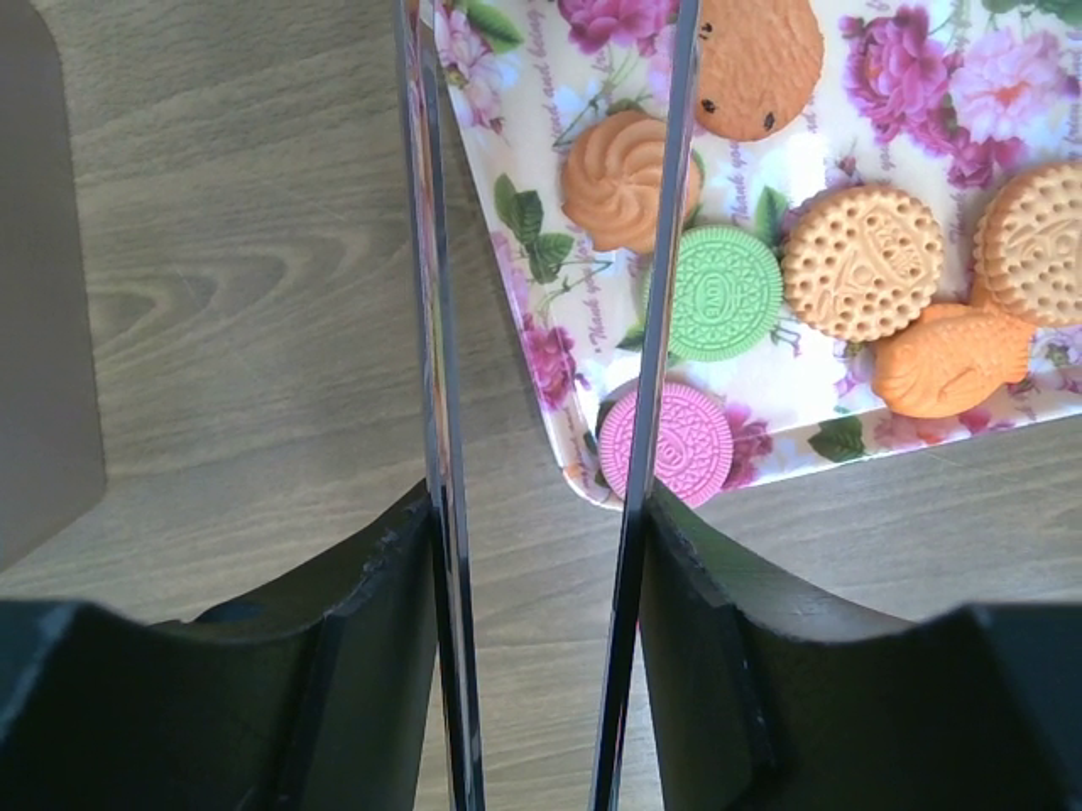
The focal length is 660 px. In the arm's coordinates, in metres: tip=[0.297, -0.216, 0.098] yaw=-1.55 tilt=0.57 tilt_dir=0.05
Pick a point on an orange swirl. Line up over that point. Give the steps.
Orange swirl: pixel (611, 178)
Spot straight below the gripper: (545, 397)
Offset right in the picture ≈ 0.020 m
Offset up in the picture ≈ 0.069 m
Picture right, in the arm's axes = (cos(yaw), sin(yaw)) = (cos(-1.55), sin(-1.55)) = (0.021, -1.000)
Picture up, in the arm's axes = (-sin(yaw), cos(yaw)) = (1.000, 0.021)
Move = offset right × picture right + offset up × picture up = 0.020 × (0.021, -1.000) + 0.069 × (1.000, 0.021) = (0.069, -0.019) m
Goal = tip + move = (0.297, -0.216) + (0.069, -0.019) = (0.366, -0.235) m
Distance to move = √(0.069² + (-0.019)²) = 0.072 m
Lined up before the move (within 0.02 m)? 0.072 ≥ 0.02, so no
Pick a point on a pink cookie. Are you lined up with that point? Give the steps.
Pink cookie: pixel (694, 463)
Spot straight below the gripper: (545, 397)
Offset right in the picture ≈ 0.050 m
Offset up in the picture ≈ -0.022 m
Picture right, in the arm's axes = (cos(yaw), sin(yaw)) = (cos(-1.55), sin(-1.55)) = (0.021, -1.000)
Picture up, in the arm's axes = (-sin(yaw), cos(yaw)) = (1.000, 0.021)
Move = offset right × picture right + offset up × picture up = 0.050 × (0.021, -1.000) + (-0.022) × (1.000, 0.021) = (-0.021, -0.050) m
Goal = tip + move = (0.297, -0.216) + (-0.021, -0.050) = (0.276, -0.266) m
Distance to move = √((-0.021)² + (-0.050)²) = 0.054 m
Lined up (within 0.02 m)? 0.054 ≥ 0.02, so no
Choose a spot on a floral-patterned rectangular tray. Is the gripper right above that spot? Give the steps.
Floral-patterned rectangular tray: pixel (944, 97)
Spot straight below the gripper: (545, 397)
Offset right in the picture ≈ 0.119 m
Offset up in the picture ≈ 0.091 m
Picture right, in the arm's axes = (cos(yaw), sin(yaw)) = (cos(-1.55), sin(-1.55)) = (0.021, -1.000)
Picture up, in the arm's axes = (-sin(yaw), cos(yaw)) = (1.000, 0.021)
Move = offset right × picture right + offset up × picture up = 0.119 × (0.021, -1.000) + 0.091 × (1.000, 0.021) = (0.093, -0.117) m
Goal = tip + move = (0.297, -0.216) + (0.093, -0.117) = (0.390, -0.333) m
Distance to move = √(0.093² + (-0.117)²) = 0.149 m
Lined up (within 0.02 m)? 0.149 ≥ 0.02, so no
